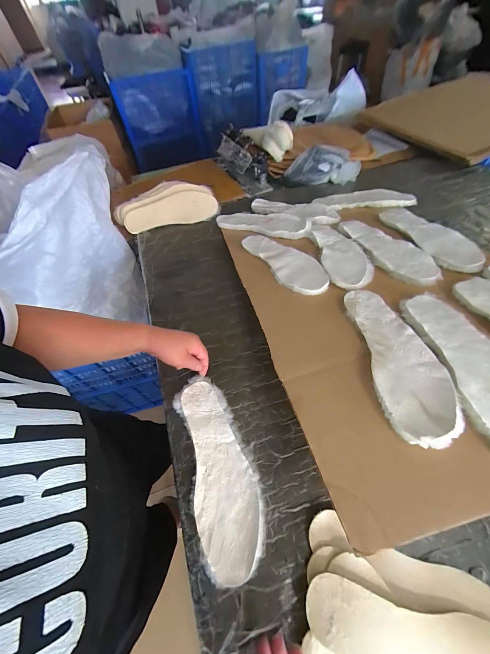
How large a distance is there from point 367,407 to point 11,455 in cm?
38.1

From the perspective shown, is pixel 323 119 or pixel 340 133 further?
pixel 323 119

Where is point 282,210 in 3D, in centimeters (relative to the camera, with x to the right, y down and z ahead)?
(11.7, -36.0, 76.5)

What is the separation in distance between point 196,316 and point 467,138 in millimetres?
1604

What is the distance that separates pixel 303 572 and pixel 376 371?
11.54 inches

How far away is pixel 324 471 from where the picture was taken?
0.307 m

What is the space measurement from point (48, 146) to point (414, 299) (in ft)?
4.311

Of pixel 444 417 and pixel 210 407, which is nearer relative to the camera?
pixel 444 417

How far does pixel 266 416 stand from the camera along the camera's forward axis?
460 millimetres

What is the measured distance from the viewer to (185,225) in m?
0.788

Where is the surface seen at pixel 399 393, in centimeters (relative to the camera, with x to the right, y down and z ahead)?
(21.0, 9.0, 33.8)

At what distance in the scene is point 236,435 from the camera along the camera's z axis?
0.432m

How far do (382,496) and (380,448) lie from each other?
0.051 metres

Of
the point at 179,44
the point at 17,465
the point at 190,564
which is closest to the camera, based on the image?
the point at 17,465

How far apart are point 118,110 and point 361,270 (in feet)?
8.427

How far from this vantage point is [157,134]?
2178 mm

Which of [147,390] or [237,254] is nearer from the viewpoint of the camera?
[237,254]

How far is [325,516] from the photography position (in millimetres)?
365

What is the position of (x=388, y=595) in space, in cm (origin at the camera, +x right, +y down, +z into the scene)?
(17.5, 32.7, 30.3)

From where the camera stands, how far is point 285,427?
17.66 inches

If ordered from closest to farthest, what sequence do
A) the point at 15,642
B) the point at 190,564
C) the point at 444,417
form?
the point at 15,642 → the point at 444,417 → the point at 190,564

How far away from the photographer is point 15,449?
18.5 cm

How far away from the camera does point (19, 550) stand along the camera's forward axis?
16.5 cm
